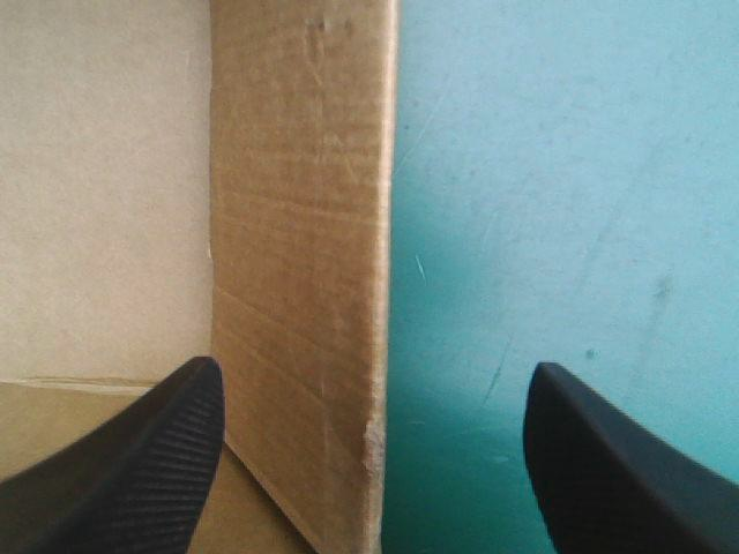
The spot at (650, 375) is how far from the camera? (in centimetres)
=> 22.8cm
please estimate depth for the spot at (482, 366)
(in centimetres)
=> 23.0cm
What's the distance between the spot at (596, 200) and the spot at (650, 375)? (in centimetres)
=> 7.4cm
